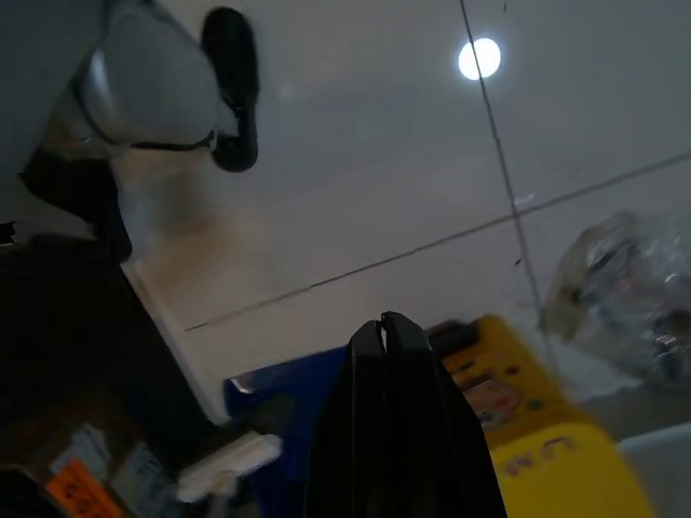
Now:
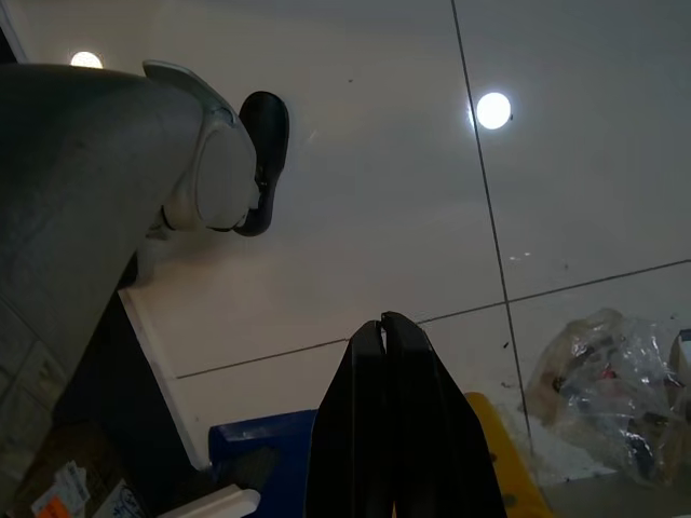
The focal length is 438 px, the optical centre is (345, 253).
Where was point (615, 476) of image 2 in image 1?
[643, 385]
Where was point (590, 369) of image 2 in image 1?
[609, 274]
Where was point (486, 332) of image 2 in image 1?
[497, 251]
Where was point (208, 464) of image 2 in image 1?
[227, 418]
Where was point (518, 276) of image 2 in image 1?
[526, 187]
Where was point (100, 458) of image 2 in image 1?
[115, 418]
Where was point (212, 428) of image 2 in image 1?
[225, 382]
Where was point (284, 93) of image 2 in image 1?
[259, 13]
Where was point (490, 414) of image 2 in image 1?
[509, 334]
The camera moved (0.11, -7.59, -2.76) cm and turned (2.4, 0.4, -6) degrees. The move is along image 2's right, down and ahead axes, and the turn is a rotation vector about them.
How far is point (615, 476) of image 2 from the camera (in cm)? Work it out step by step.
In image 1: (643, 385)
Lens distortion: small
Corrected for the turn = (643, 385) rotated by (-2.4, -0.4, 6) degrees = (626, 435)
Disparity in y = 435 - 476 = -41 px
Pixels from centre = 435 - 253 = 182 px
Depth = (focal length * move down - pixels from centre * move ahead) / disparity = (438 * (-7.59) - 182 * (-2.76)) / (-41) = (-3324.42 - (-502.32)) / (-41) = -2822.1 / (-41) = 68.8 cm
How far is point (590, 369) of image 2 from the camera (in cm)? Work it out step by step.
In image 1: (609, 274)
Lens distortion: small
Corrected for the turn = (609, 274) rotated by (-2.4, -0.4, 6) degrees = (601, 320)
Disparity in y = 320 - 369 = -49 px
Pixels from centre = 320 - 253 = 67 px
Depth = (focal length * move down - pixels from centre * move ahead) / disparity = (438 * (-7.59) - 67 * (-2.76)) / (-49) = (-3324.42 - (-184.92)) / (-49) = -3139.5 / (-49) = 64.1 cm
